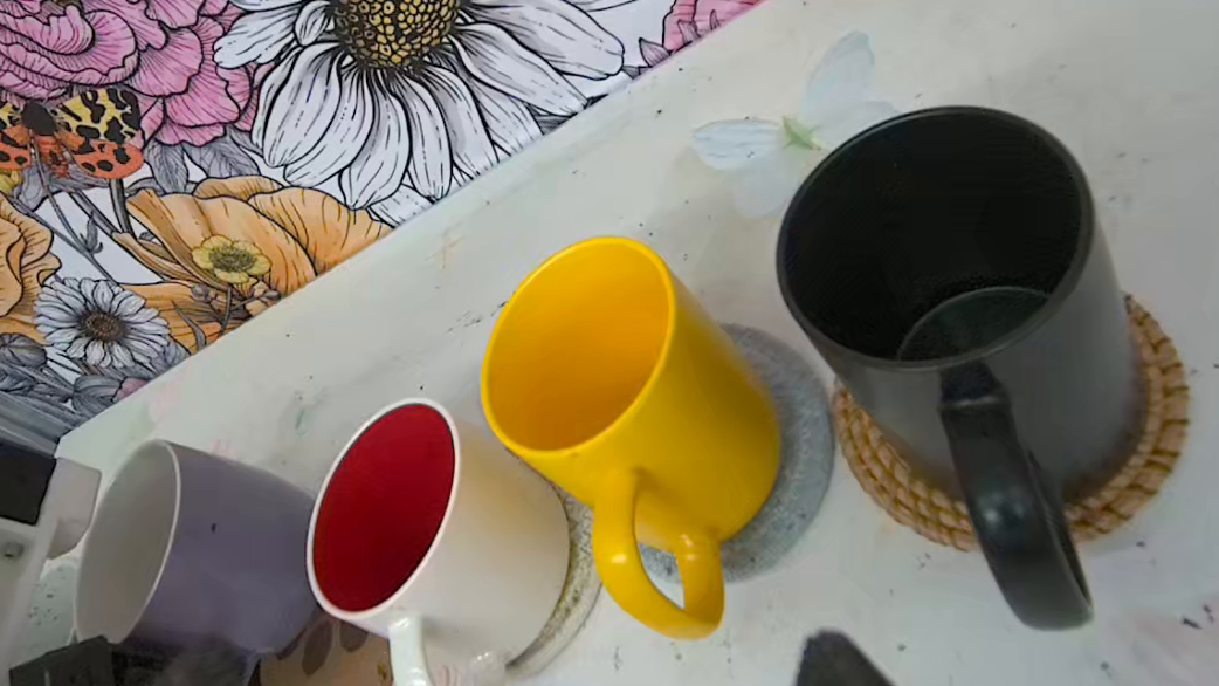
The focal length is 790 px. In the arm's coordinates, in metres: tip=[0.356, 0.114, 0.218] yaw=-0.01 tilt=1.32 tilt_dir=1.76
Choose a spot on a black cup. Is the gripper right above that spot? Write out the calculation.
Black cup: pixel (962, 267)
Going straight down, the gripper lands: below the image
Error right in the image: about 0.065 m
Error up in the image: about 0.154 m
Image right, in the arm's axes = (cos(yaw), sin(yaw)) = (cos(-0.01), sin(-0.01)) = (1.000, -0.010)
Image up, in the arm's axes = (-sin(yaw), cos(yaw)) = (0.010, 1.000)
Move = error right * image right + error up * image up = 0.065 * (1.000, -0.010) + 0.154 * (0.010, 1.000) = (0.067, 0.153) m
New position = tip + move = (0.356, 0.114) + (0.067, 0.153) = (0.423, 0.267) m
Distance to move = sqrt(0.067^2 + 0.153^2) = 0.167 m
Lined up (within 0.02 m)? 0.167 >= 0.02, so no
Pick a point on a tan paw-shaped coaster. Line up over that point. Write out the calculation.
Tan paw-shaped coaster: pixel (330, 683)
Going straight down, the gripper lands: below the image
Error right in the image: about -0.270 m
Error up in the image: about 0.098 m
Image right, in the arm's axes = (cos(yaw), sin(yaw)) = (cos(-0.01), sin(-0.01)) = (1.000, -0.010)
Image up, in the arm's axes = (-sin(yaw), cos(yaw)) = (0.010, 1.000)
Move = error right * image right + error up * image up = -0.270 * (1.000, -0.010) + 0.098 * (0.010, 1.000) = (-0.269, 0.101) m
New position = tip + move = (0.356, 0.114) + (-0.269, 0.101) = (0.087, 0.215) m
Distance to move = sqrt((-0.269)^2 + 0.101^2) = 0.287 m
Already lined up (within 0.02 m)? 0.287 >= 0.02, so no
